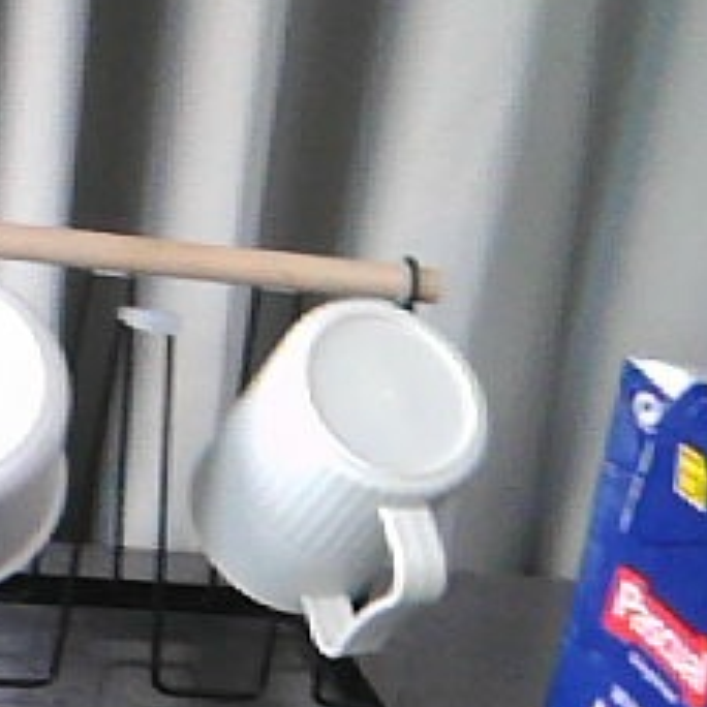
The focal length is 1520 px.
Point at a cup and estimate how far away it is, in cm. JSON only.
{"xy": [358, 423], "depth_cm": 50.0}
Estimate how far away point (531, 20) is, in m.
0.698
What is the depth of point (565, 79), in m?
0.724
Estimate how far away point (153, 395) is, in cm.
69.5
